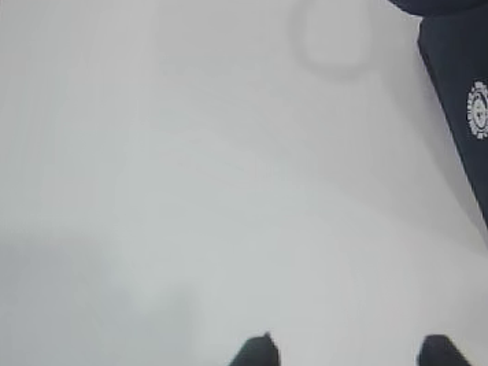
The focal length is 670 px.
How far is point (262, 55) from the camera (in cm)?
54.1
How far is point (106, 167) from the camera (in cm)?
46.9
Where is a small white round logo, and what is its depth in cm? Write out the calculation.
Position in the image: (481, 111)
Opposite edges: (479, 82), (479, 139)
Span in the image = 139 - 82 = 57 px
True span ≈ 3.6 cm
Distance from the camera = focal length · true span / span in the image = 670 · 3.6 / 57 = 42.3 cm
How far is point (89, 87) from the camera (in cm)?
51.7
